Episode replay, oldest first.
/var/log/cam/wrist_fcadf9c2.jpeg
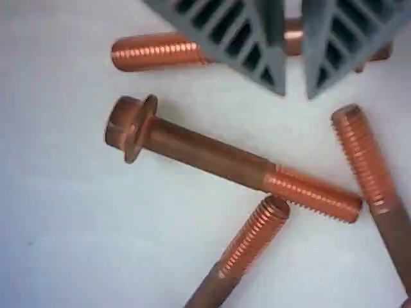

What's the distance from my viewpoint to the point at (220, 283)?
~16.0 centimeters
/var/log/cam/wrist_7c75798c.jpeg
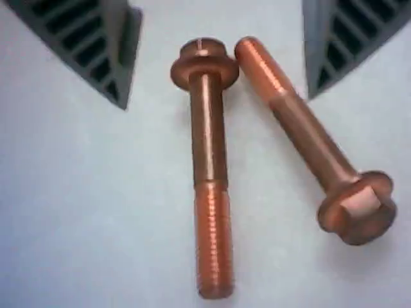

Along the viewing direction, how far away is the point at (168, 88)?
~16.7 centimeters
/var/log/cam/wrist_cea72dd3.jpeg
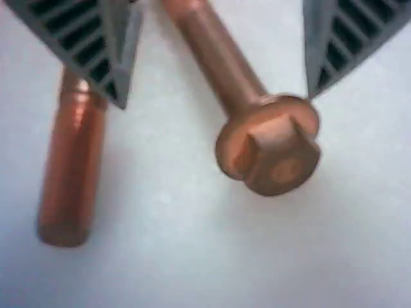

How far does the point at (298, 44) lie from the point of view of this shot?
~12.0 centimeters
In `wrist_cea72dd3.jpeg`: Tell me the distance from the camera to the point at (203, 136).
~14.3 centimeters
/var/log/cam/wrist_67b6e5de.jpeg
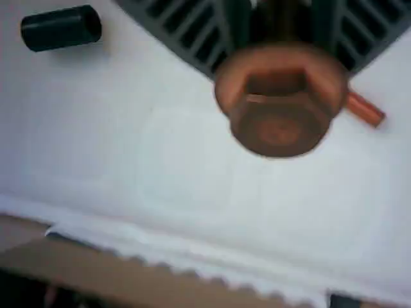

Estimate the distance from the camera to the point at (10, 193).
~25.2 centimeters
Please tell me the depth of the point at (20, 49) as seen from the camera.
~25.8 centimeters
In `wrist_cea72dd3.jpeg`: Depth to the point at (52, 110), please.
~14.3 centimeters
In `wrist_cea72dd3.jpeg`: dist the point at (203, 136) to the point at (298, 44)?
~5.8 centimeters
